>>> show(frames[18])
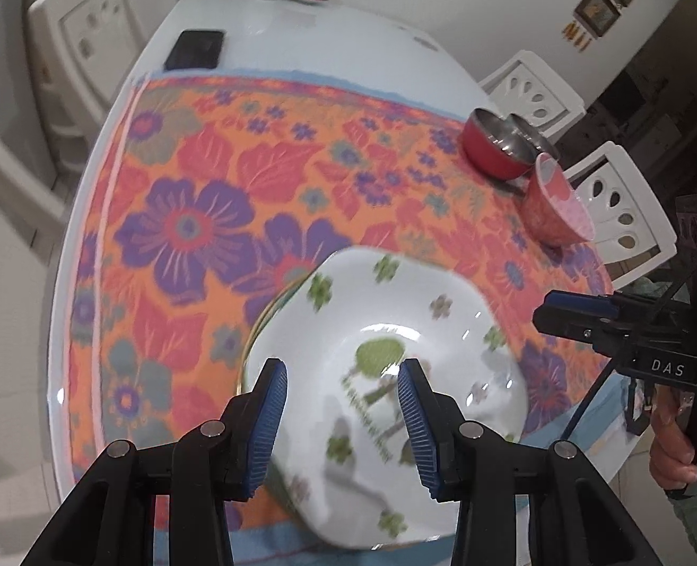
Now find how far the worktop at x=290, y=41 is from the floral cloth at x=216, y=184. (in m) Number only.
0.410

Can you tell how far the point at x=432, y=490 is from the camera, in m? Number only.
0.065

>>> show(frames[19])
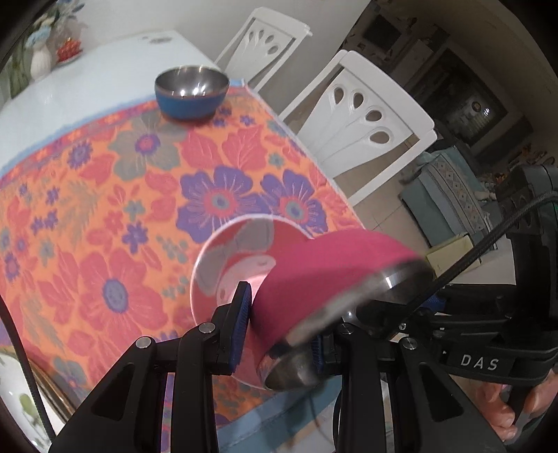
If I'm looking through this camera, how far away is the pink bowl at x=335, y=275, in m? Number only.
0.088

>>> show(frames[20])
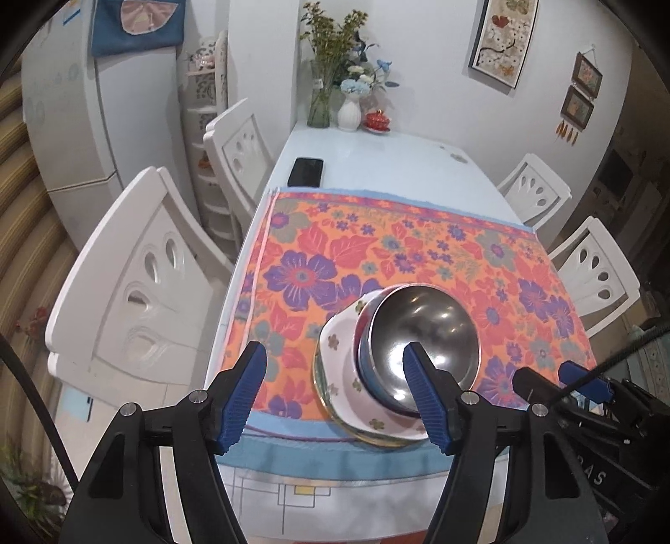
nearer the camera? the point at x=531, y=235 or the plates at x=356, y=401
plates at x=356, y=401

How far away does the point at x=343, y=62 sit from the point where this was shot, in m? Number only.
0.720

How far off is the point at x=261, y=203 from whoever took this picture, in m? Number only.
0.531

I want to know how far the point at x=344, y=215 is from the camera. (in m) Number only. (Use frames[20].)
0.512

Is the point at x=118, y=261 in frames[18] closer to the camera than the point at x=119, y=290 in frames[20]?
Yes

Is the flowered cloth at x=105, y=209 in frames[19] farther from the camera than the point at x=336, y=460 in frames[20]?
No

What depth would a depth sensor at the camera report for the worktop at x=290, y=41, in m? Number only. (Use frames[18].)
0.463

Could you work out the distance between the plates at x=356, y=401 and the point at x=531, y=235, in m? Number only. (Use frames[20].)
0.720

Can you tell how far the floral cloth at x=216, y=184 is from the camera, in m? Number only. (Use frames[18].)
0.253

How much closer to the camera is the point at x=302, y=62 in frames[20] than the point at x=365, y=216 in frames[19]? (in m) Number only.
0.754

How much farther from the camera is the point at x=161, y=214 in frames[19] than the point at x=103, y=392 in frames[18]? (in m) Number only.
0.067

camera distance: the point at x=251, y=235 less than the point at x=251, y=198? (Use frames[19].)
Yes

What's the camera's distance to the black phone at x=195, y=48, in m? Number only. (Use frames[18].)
0.350

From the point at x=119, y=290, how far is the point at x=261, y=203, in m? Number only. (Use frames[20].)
0.358

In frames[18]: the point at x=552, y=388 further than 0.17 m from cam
Yes

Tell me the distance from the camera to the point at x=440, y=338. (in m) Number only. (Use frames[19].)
0.065

